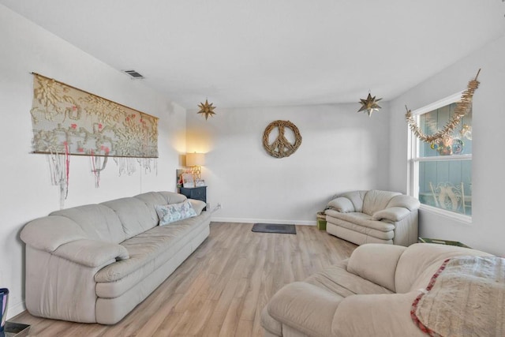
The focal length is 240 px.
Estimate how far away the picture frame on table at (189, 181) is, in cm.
502.7
